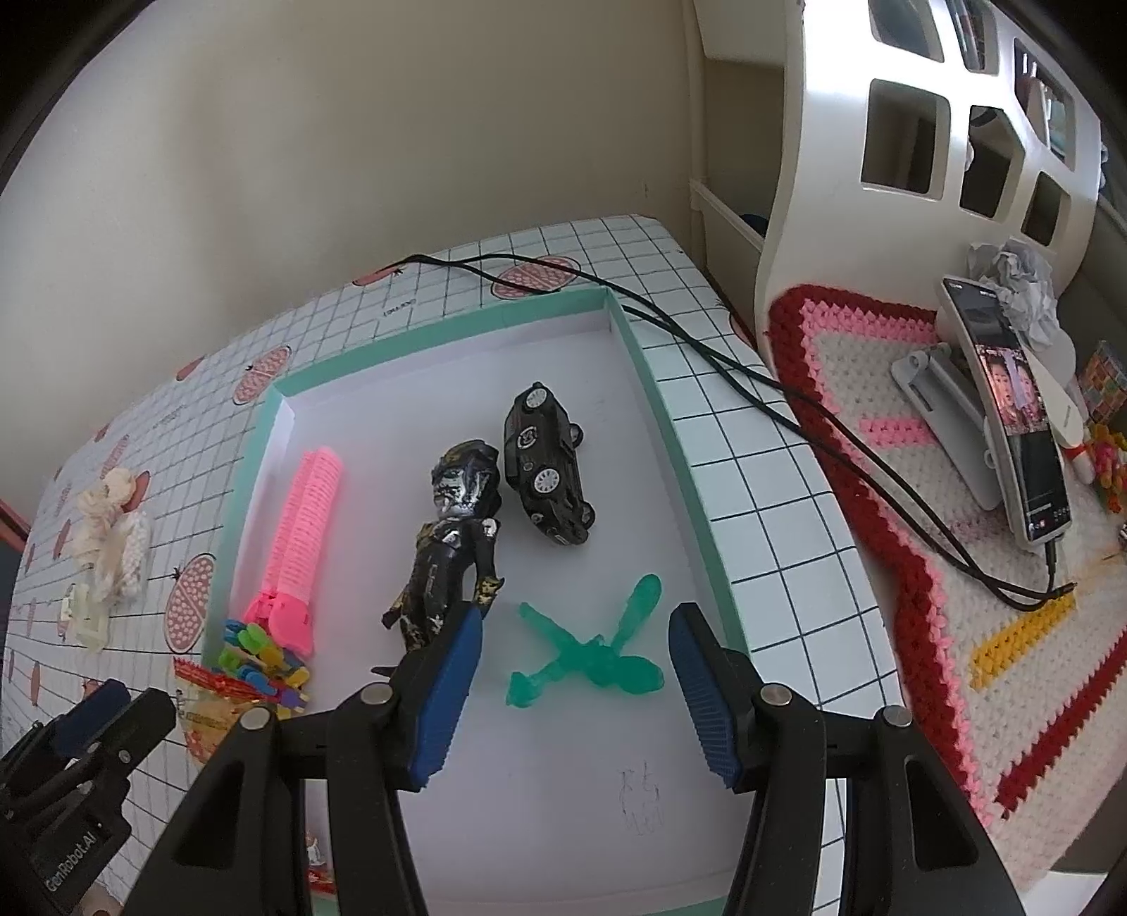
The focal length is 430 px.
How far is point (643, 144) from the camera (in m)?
0.346
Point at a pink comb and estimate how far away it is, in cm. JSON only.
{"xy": [279, 609], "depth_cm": 15.4}
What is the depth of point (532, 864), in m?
0.113
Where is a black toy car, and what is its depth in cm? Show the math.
Pixel: (542, 440)
Endpoints: (504, 470), (576, 460)
Apparent size = sqrt((576 - 504)^2 + (470 - 460)^2) = 73 px
Real size: about 3.0 cm
Distance from the camera = focal length * real size / apparent size = 430 * 3.0 / 73 = 17.7 cm
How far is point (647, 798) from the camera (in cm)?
12.3
